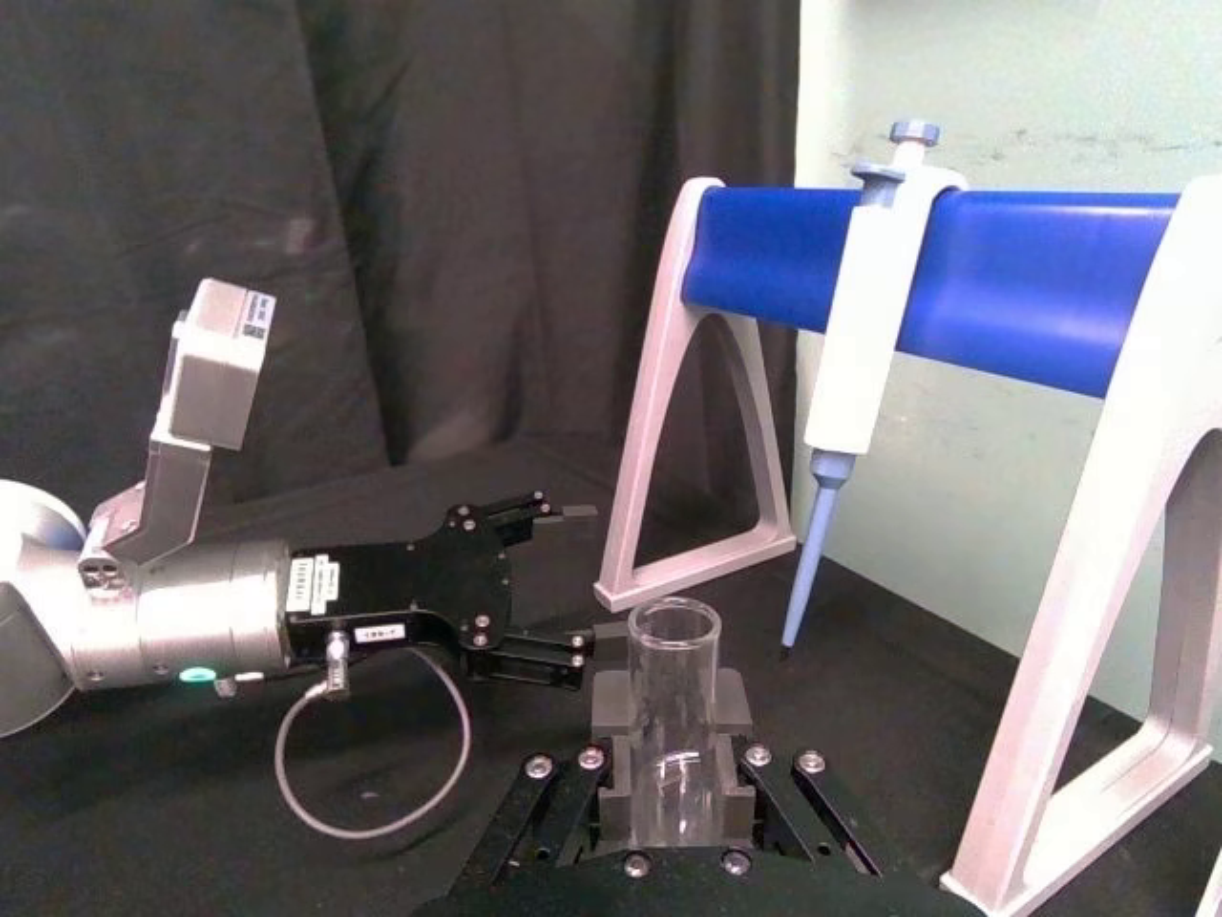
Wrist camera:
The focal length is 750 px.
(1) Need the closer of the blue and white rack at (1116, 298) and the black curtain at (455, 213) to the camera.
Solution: The blue and white rack
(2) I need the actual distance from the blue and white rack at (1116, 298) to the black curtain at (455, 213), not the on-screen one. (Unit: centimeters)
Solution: 61.0 centimetres
